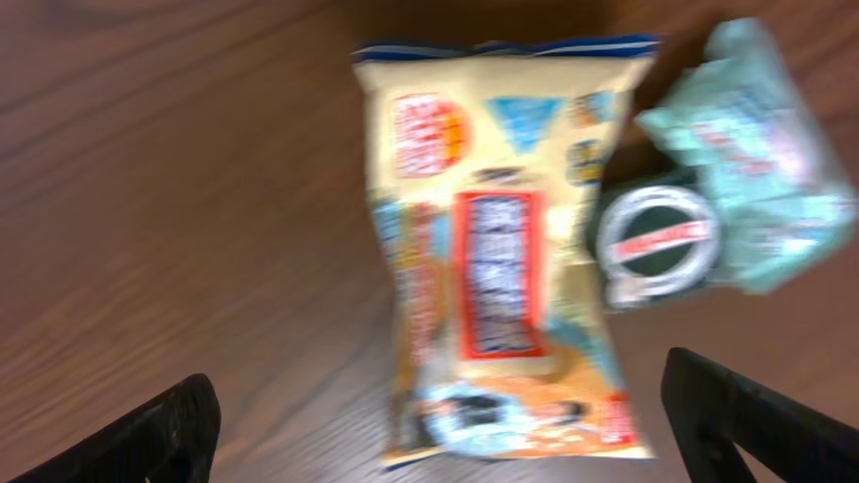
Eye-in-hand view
Could you work out the full three-part move from my fingertips to the green packet seen at (732, 125) (centimetres)? Tell me briefly.
Answer: Looks like 14.1 centimetres right, 3.7 centimetres up and 13.2 centimetres forward.
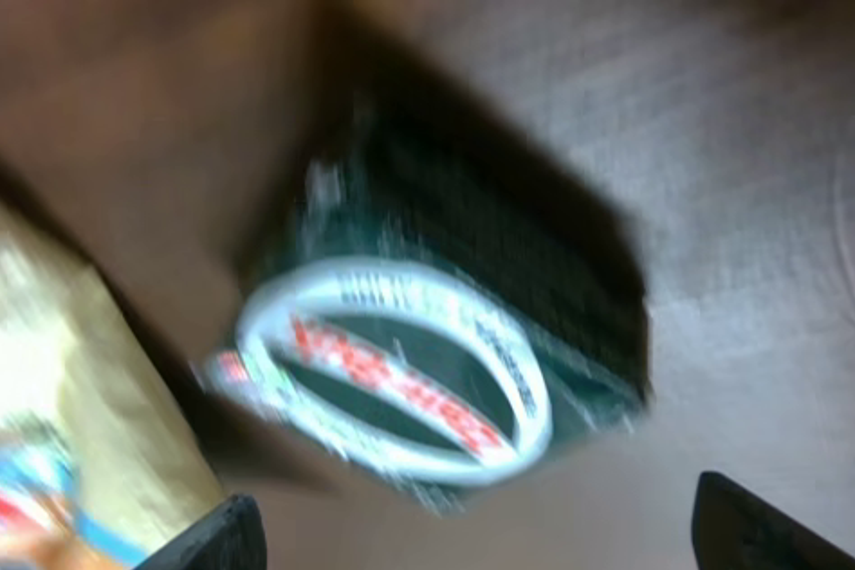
Could you work out the full three-part move from my fingertips to the small dark green packet (centimetres)? Tell me briefly.
Answer: Looks like 0.4 centimetres left, 2.9 centimetres up and 1.2 centimetres forward.
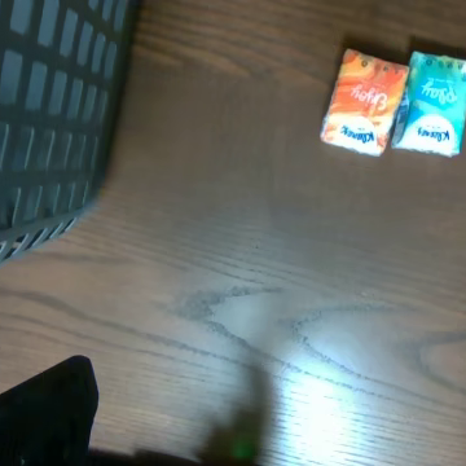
Could you work out the full three-part move from my fingertips to the orange packet seen at (366, 95) (centimetres)? Tell me briefly.
Answer: Looks like 5.8 centimetres right, 2.4 centimetres up and 27.9 centimetres forward.
